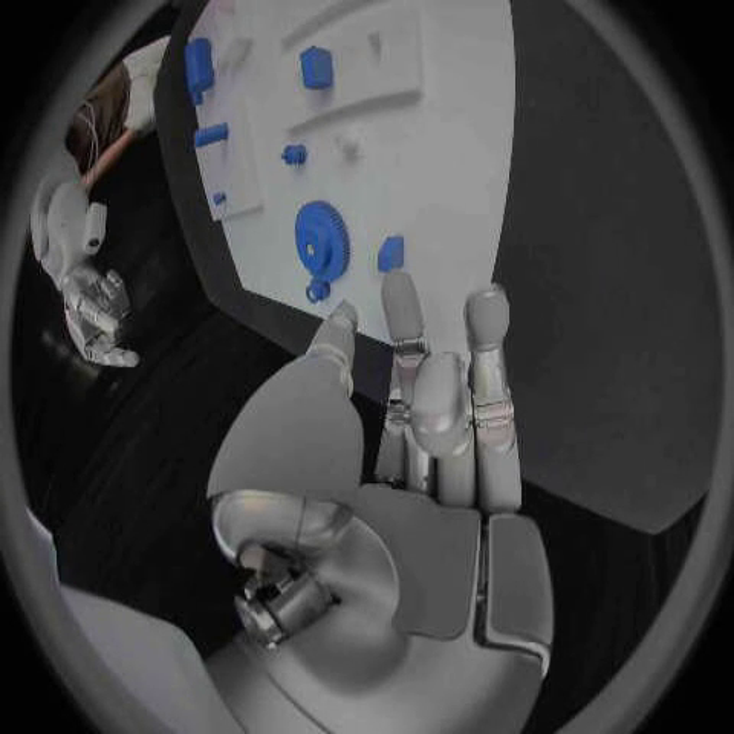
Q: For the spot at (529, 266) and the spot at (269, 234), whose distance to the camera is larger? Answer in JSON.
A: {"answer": "spot at (269, 234)"}
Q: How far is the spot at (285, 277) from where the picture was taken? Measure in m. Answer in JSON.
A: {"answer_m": 0.248}
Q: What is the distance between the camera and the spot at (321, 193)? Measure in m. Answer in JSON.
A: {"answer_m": 0.151}
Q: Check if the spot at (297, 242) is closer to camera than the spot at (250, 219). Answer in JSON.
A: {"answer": true}
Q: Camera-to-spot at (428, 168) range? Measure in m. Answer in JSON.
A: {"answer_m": 0.104}
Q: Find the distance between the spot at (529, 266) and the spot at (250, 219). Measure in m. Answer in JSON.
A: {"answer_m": 0.302}
